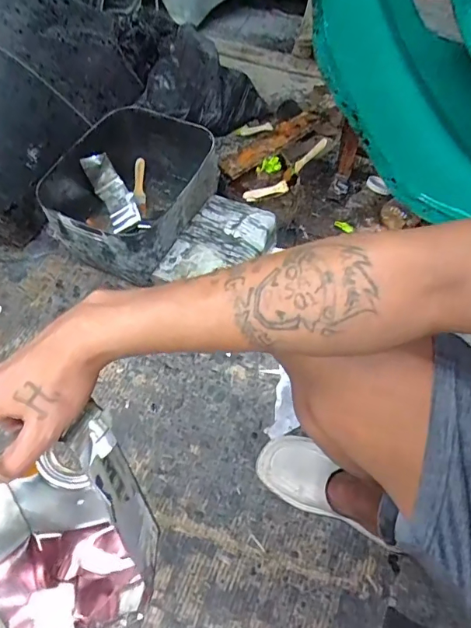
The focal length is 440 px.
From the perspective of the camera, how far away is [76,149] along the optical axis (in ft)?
3.144

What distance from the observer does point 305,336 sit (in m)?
0.287

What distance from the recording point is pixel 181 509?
0.717 m

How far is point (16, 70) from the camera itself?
87.6 cm

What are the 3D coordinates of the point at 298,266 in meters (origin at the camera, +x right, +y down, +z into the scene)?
(0.041, -0.030, 0.288)

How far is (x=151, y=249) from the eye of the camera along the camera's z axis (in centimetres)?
83.0

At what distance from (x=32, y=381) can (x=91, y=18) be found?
3.204 feet

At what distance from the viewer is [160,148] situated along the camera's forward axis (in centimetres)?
105.6

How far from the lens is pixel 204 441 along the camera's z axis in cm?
78.1

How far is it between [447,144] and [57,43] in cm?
86.4

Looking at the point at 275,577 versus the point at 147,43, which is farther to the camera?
the point at 147,43

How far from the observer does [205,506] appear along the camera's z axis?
0.719 metres

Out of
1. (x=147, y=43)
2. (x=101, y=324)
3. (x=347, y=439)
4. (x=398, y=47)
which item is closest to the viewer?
(x=101, y=324)

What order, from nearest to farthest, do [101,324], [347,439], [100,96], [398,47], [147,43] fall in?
[101,324]
[347,439]
[398,47]
[100,96]
[147,43]

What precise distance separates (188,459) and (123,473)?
38.6 centimetres

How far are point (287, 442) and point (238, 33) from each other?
1.419 meters

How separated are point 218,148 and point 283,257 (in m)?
1.001

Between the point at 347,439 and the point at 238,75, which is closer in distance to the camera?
the point at 347,439

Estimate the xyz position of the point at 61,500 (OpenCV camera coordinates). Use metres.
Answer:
(-0.160, 0.172, 0.409)

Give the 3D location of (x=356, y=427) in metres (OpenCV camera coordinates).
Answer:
(0.097, 0.092, 0.358)

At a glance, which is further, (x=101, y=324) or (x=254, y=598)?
(x=254, y=598)

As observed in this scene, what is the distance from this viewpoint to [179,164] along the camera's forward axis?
1.068 m

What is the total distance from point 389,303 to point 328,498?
48.9 centimetres
